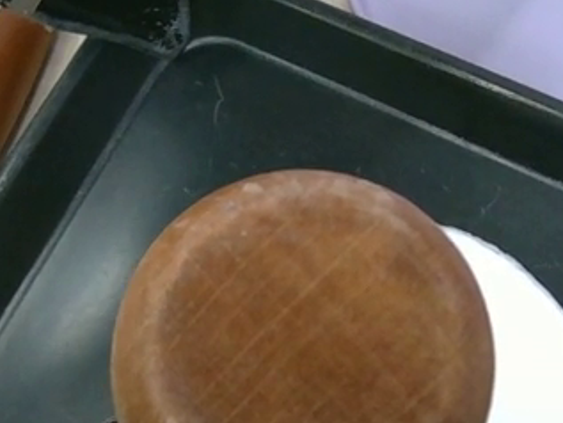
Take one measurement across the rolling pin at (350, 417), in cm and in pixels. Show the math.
True span ≈ 3.4 cm
Opposite edges: (118, 417), (485, 417)
Span in the image = 485 − 118 = 367 px
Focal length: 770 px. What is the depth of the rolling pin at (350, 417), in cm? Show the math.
Distance from the camera = focal length × true span ÷ span in the image = 770 × 3.4 ÷ 367 = 7.1 cm
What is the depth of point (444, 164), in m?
0.254
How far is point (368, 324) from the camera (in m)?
0.071
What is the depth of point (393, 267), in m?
0.074
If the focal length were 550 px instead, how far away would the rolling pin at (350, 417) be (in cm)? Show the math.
Distance from the camera = focal length × true span ÷ span in the image = 550 × 3.4 ÷ 367 = 5.1 cm
